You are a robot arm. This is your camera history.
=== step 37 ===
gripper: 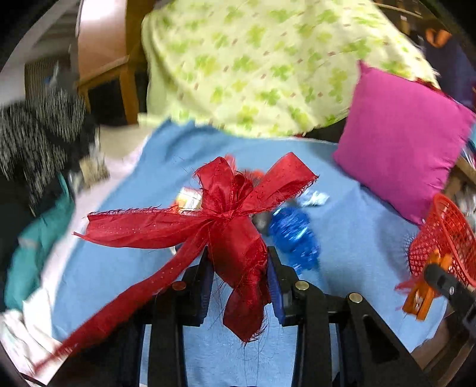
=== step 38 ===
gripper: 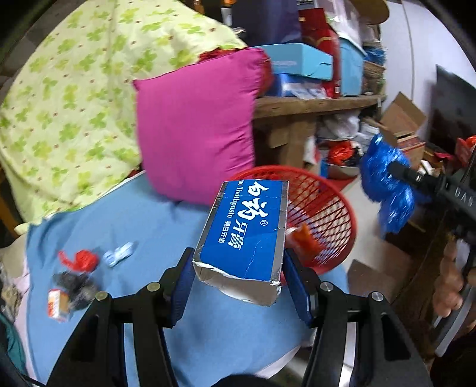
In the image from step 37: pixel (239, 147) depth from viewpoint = 646 millimetres.
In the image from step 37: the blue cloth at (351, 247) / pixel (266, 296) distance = 289 millimetres.
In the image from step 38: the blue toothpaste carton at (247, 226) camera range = 118 millimetres.
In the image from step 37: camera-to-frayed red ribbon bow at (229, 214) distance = 113 millimetres.
